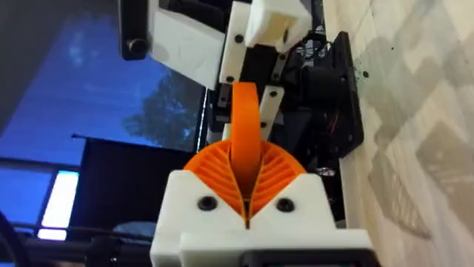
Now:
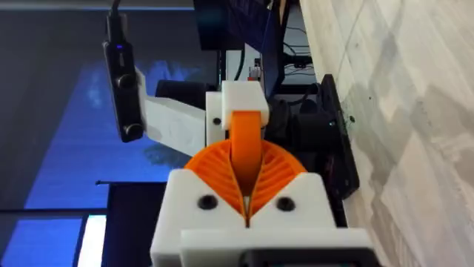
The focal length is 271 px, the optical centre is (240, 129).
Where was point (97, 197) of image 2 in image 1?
[70, 152]
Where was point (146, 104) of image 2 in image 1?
[155, 16]
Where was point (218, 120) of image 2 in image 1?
[240, 37]
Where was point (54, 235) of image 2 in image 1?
[20, 186]
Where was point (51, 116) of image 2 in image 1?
[27, 62]
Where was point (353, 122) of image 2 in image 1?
[367, 77]
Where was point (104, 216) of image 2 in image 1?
[75, 174]
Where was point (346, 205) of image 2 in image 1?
[344, 162]
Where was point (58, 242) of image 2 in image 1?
[24, 194]
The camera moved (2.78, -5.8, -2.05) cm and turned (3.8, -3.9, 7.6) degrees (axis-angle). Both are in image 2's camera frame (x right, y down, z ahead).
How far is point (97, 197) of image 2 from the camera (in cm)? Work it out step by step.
Match in image 1: (70, 152)
Lens distortion: small
Without the rotation = (70, 152) rotated by (-3.8, 3.9, -7.6) degrees = (99, 189)
Parallax in y = 189 - 197 = -8 px, too small to triangulate
Estimated depth ≈ 231.1 cm
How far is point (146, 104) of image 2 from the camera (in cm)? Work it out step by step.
Match in image 1: (155, 16)
Lens distortion: small
Without the rotation = (155, 16) rotated by (-3.8, 3.9, -7.6) degrees = (164, 49)
Parallax in y = 49 - 104 = -55 px
Pixels from centre = 49 - 129 = -80 px
Depth = (focal length × move down - pixels from centre × move ahead) / parallax = (271 × (-5.8) - (-80) × (-2.05)) / (-55) = (-1571.8 - 164) / (-55) = -1735.8 / (-55) = 31.6 cm
